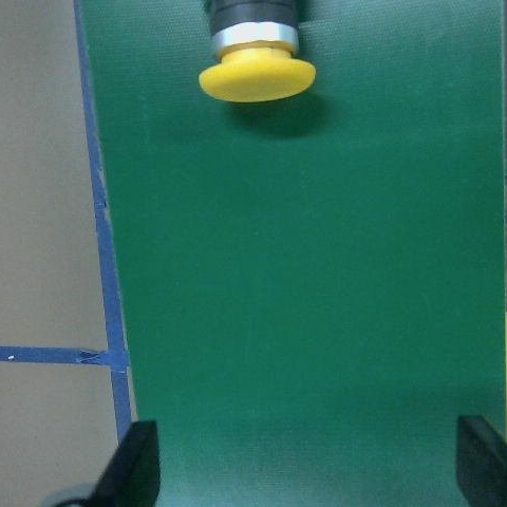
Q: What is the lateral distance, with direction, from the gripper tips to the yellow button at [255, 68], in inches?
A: left: 0.6 in
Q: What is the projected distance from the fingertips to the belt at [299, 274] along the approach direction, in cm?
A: 3.3 cm
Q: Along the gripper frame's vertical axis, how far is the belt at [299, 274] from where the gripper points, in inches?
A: up: 1.9 in
